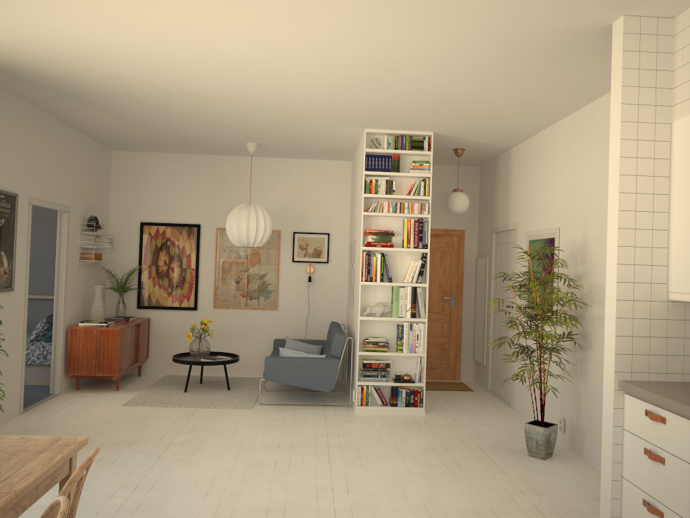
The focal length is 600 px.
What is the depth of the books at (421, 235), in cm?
624.4
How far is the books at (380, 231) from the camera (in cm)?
622.8
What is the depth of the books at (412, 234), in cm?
624.5
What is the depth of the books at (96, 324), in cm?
669.3
